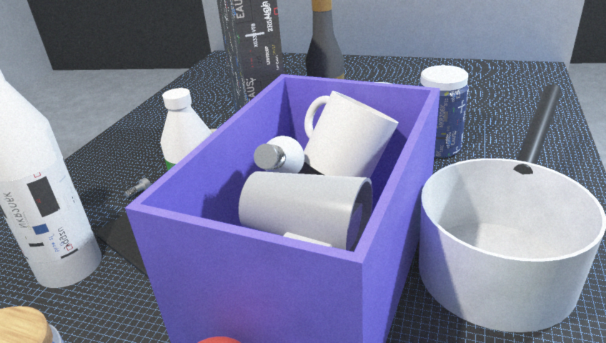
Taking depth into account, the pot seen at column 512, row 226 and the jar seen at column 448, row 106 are 19.6cm apart.
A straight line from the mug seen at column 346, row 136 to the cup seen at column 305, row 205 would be 13.1cm long.
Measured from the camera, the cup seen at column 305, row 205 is 39.7cm away.
